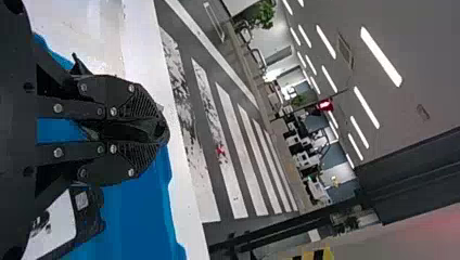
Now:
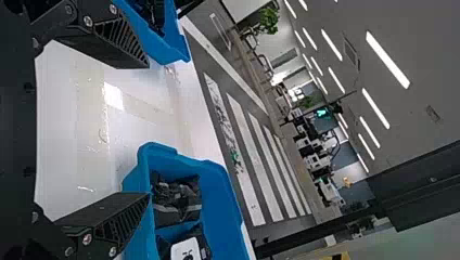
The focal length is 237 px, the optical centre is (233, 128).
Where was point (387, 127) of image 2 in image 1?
[377, 126]
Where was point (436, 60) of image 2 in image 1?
[430, 56]
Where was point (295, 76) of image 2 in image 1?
[289, 74]
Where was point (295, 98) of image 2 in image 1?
[288, 96]
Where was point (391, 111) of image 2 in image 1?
[381, 110]
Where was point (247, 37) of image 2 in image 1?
[242, 30]
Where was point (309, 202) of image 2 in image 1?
[296, 198]
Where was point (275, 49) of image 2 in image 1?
[269, 46]
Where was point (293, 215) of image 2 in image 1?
[278, 210]
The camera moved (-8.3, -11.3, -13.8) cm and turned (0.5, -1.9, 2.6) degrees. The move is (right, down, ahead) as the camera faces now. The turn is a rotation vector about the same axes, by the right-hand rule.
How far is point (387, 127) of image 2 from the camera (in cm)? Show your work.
Match in image 1: (377, 126)
Lens distortion: small
With the camera's turn undone = (377, 126) rotated by (-0.5, 1.9, -2.6) degrees = (388, 121)
Disparity in y = 121 - 127 = -6 px, too small to triangulate
Estimated depth: about 584.1 cm
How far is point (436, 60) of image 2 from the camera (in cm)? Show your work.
Match in image 1: (430, 56)
Lens distortion: small
With the camera's turn undone = (430, 56) rotated by (-0.5, 1.9, -2.6) degrees = (440, 47)
Disparity in y = 47 - 60 = -13 px
Pixels from centre = 47 - 128 = -81 px
Depth = (focal length * move down - pixels from centre * move ahead) / disparity = (237 * (-11.3) - (-81) * (-13.8)) / (-13) = (-2678.1 - 1117.8) / (-13) = -3795.9 / (-13) = 292.0 cm
